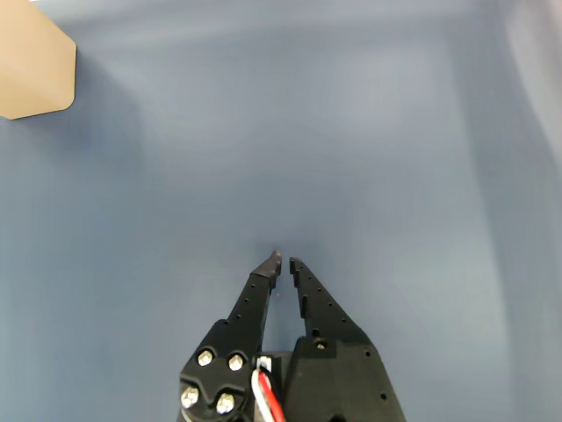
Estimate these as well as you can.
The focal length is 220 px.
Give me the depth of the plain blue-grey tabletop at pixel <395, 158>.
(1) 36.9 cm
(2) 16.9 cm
2

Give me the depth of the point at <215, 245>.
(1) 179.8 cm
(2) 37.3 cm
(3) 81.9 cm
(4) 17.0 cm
4

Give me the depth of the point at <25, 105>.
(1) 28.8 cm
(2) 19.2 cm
2

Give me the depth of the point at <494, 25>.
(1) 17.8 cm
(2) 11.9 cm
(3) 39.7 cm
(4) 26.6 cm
1

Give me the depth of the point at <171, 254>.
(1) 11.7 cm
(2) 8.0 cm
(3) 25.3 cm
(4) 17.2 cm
4

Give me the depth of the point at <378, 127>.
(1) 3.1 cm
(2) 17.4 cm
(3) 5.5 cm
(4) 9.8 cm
2

